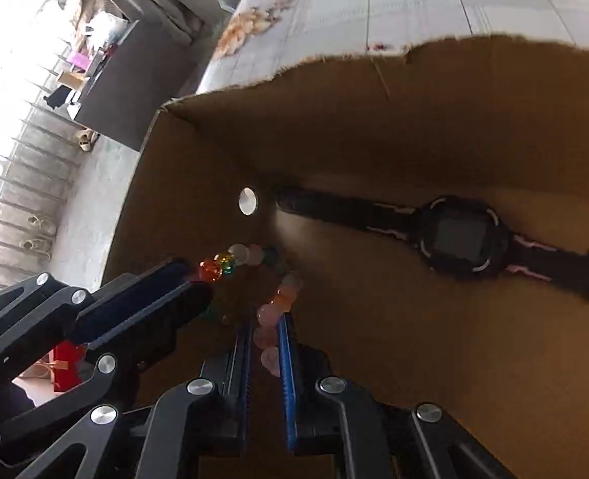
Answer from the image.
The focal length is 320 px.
Q1. Which is at less depth: the surface at (129, 32) or the surface at (396, 396)?
[A] the surface at (129, 32) [B] the surface at (396, 396)
A1. [B]

Q2. Which is at less depth: the surface at (328, 270) or the surface at (62, 98)?
[A] the surface at (62, 98) [B] the surface at (328, 270)
A2. [B]

Q3. Which is at less depth: the surface at (297, 319) or the surface at (310, 407)?
[A] the surface at (297, 319) [B] the surface at (310, 407)
A3. [B]

Q4. How far does the surface at (495, 287) lie from the point of view of this shot?
[A] 15.4 centimetres [B] 6.9 centimetres [C] 4.7 centimetres [D] 10.3 centimetres
A4. [A]

